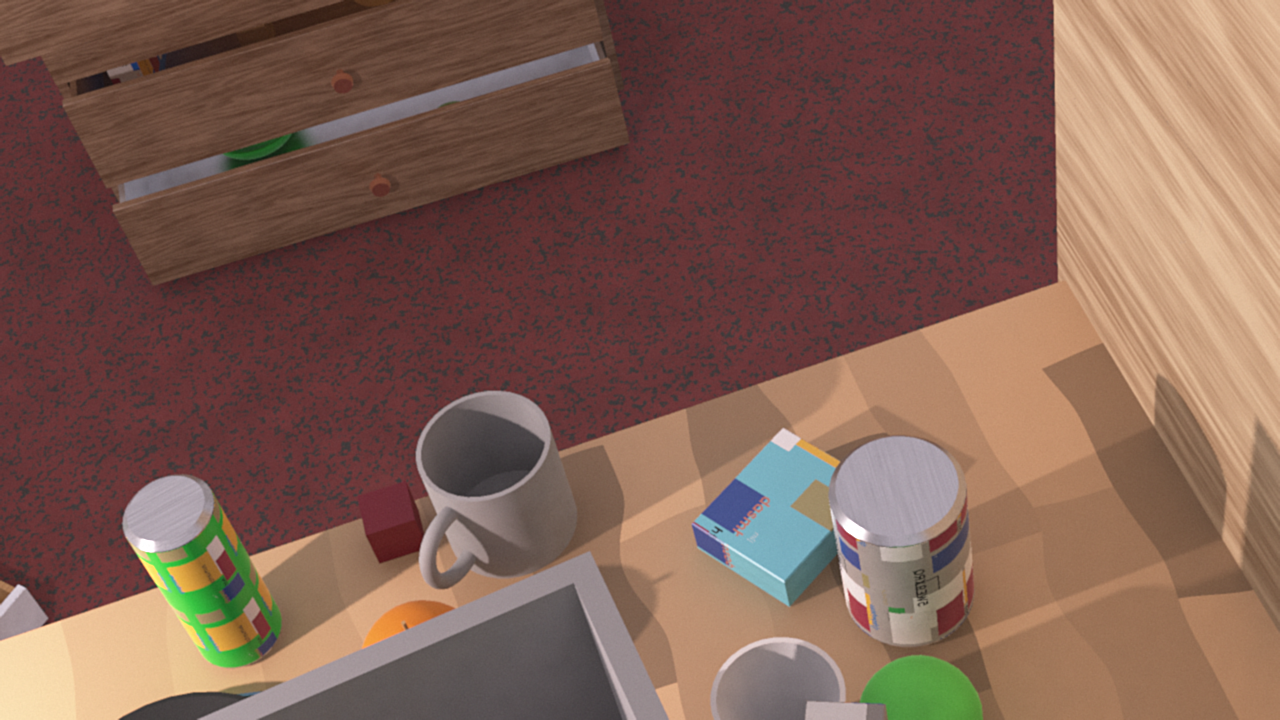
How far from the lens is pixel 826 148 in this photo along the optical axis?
264.5cm

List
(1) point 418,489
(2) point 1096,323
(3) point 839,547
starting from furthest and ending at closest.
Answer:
(1) point 418,489 → (2) point 1096,323 → (3) point 839,547

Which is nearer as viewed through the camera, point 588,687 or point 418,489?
point 588,687

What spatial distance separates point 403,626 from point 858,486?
265 millimetres

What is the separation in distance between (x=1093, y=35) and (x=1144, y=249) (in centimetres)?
12.4

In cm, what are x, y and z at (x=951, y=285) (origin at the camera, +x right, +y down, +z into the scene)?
(38.3, -9.2, 245.8)

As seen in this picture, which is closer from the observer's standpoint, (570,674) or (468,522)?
(570,674)

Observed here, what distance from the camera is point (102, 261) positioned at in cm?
274.4

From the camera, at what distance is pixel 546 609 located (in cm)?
94.1

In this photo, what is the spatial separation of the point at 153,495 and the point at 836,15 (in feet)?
6.090

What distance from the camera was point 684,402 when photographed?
2413 millimetres

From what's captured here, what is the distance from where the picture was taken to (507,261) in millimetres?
2613

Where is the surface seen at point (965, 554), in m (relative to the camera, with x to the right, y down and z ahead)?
(0.179, 0.107, 1.095)

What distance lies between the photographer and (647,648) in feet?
3.823

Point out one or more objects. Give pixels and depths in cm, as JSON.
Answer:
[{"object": "can", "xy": [203, 570], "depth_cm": 112.7}, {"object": "box", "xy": [774, 518], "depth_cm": 117.5}]

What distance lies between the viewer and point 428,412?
247.2 cm

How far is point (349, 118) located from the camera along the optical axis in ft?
9.256

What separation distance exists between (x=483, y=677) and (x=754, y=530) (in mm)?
261
